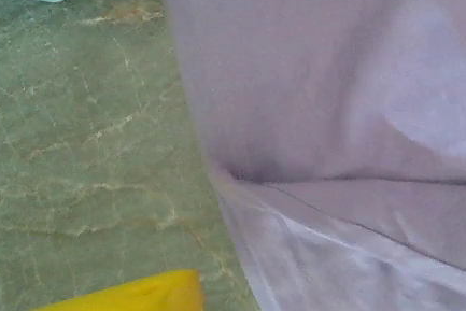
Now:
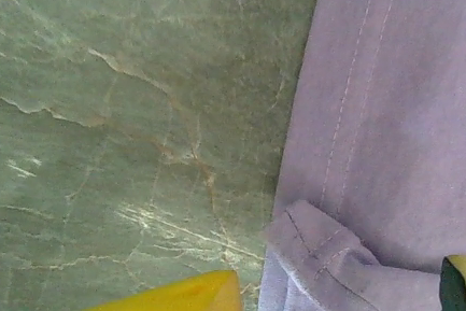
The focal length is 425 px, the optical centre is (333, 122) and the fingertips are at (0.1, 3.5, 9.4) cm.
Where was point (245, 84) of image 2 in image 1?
[182, 162]
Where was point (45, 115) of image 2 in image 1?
[88, 232]
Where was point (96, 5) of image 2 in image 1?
[87, 161]
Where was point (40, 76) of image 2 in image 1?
[77, 212]
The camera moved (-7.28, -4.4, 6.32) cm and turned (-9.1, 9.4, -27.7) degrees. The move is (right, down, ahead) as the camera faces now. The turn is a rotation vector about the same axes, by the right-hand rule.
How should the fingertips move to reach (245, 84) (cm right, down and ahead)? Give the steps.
Match in image 1: (182, 162)
Lens distortion: small
Without the rotation = (182, 162) rotated by (9.1, -9.4, 27.7) degrees = (113, -2)
Disparity in x = 113 - 245 = -132 px
Pixels from centre = 113 - 333 = -220 px
Depth = (focal length * move right - pixels from centre * move ahead) / disparity = (425 * (-7.28) - (-220) * 6.32) / (-132) = (-3094 - (-1390.4)) / (-132) = -1703.6 / (-132) = 12.9 cm
Right of the camera = (x - centre x) * depth / focal length = (245 - 333) * 12.9 / 425 = -2.7 cm
Down from the camera = (y - centre y) * depth / focal length = (84 - 122) * 12.9 / 425 = -1.2 cm
From the fingertips = (right, down, depth) - fingertips = (-2.7, -1.2, 12.9) - (0.1, 3.5, 9.4) = (-2.8, -4.7, 3.5) cm
Would closing now pinch that exact spot? no
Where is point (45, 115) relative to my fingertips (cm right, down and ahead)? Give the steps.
Match in image 1: (88, 232)
Lens distortion: small
Without the rotation = (88, 232) rotated by (9.1, -9.4, 27.7) degrees = (-22, 16)
Disparity in y = 16 - 115 = -99 px
Pixels from centre = 16 - 122 = -106 px
Depth = (focal length * move down - pixels from centre * move ahead) / disparity = (425 * (-4.4) - (-106) * 6.32) / (-99) = (-1870 - (-669.92)) / (-99) = -1200.08 / (-99) = 12.1 cm
Right of the camera = (x - centre x) * depth / focal length = (45 - 333) * 12.1 / 425 = -8.2 cm
Down from the camera = (y - centre y) * depth / focal length = (115 - 122) * 12.1 / 425 = -0.2 cm
From the fingertips = (right, down, depth) - fingertips = (-8.2, -0.2, 12.1) - (0.1, 3.5, 9.4) = (-8.3, -3.7, 2.7) cm
Would closing now pinch that exact spot? no
